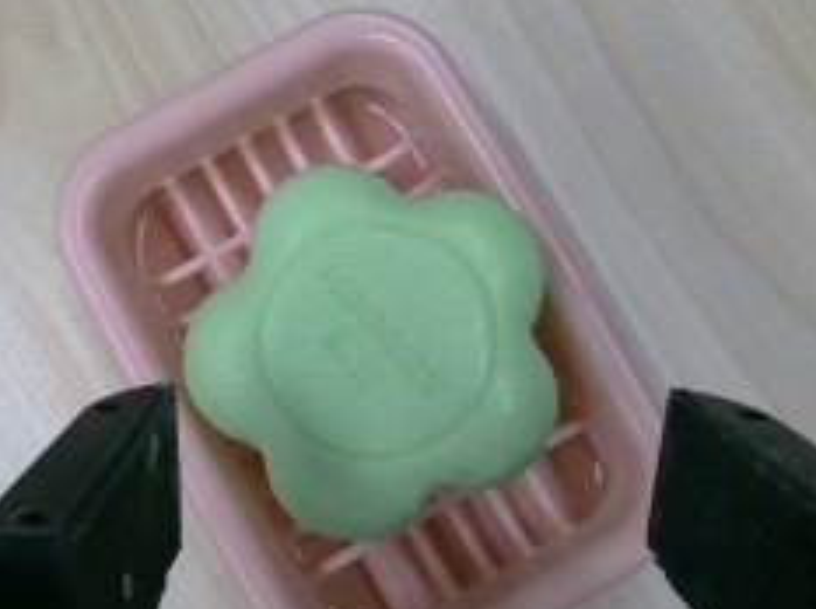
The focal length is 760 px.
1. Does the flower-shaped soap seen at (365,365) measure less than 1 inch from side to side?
No
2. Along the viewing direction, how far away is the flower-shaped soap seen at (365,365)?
0.122 meters
